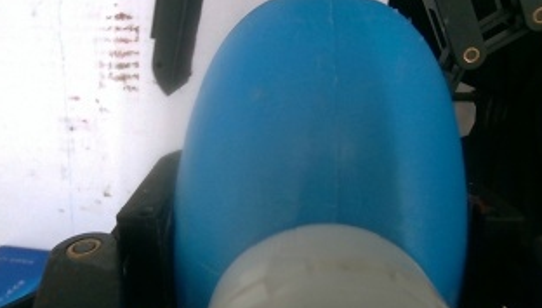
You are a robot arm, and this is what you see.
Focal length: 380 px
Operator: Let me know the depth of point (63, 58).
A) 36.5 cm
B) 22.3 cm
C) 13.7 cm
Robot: A) 36.5 cm
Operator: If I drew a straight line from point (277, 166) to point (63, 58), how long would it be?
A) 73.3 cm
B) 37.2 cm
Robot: B) 37.2 cm
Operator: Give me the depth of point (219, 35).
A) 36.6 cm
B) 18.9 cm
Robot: A) 36.6 cm
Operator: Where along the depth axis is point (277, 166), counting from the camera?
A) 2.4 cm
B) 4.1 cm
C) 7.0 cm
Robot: C) 7.0 cm
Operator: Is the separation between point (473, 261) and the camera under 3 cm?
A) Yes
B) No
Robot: B) No
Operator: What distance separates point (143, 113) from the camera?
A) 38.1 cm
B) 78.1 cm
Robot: A) 38.1 cm
